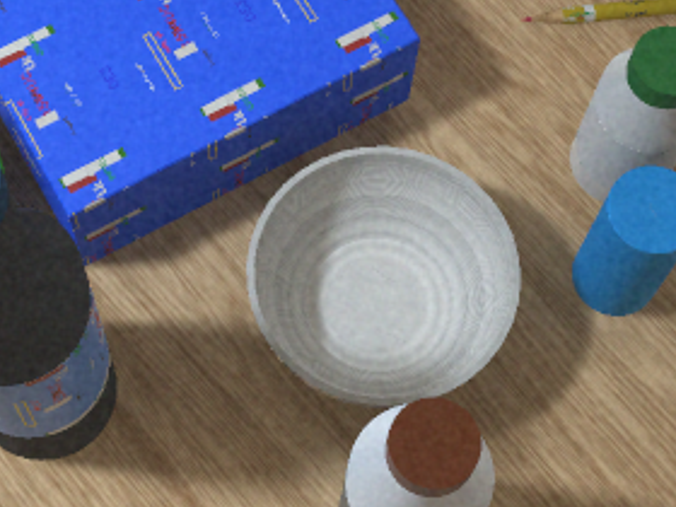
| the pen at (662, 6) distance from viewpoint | 752 millimetres |
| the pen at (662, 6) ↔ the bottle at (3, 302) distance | 367 millimetres |
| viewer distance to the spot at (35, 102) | 664 millimetres |
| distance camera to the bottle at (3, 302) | 521 millimetres |
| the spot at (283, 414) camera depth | 686 millimetres |
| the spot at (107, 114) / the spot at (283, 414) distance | 144 millimetres |
